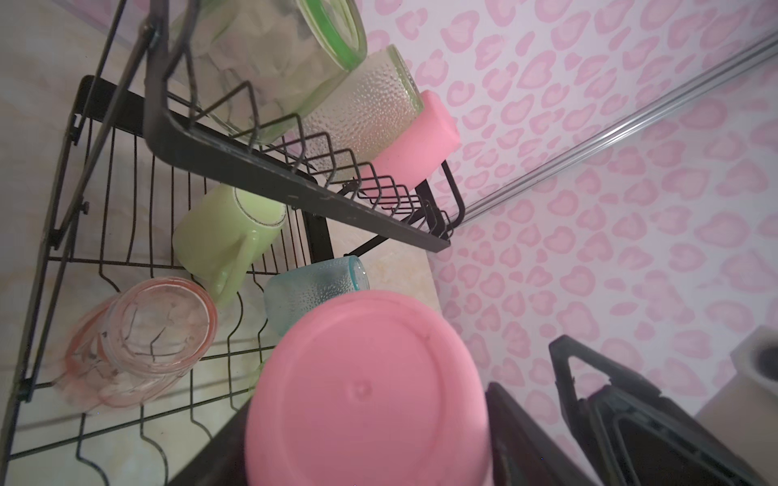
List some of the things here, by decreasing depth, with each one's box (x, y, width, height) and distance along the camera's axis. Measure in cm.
clear textured glass: [264, 256, 105, 80], 32.4 cm
light green mug: [173, 184, 113, 123], 25.9 cm
clear textured glass: [303, 45, 120, 125], 20.7 cm
clear textured glass: [56, 277, 161, 135], 16.9 cm
clear textured glass: [190, 0, 176, 143], 14.4 cm

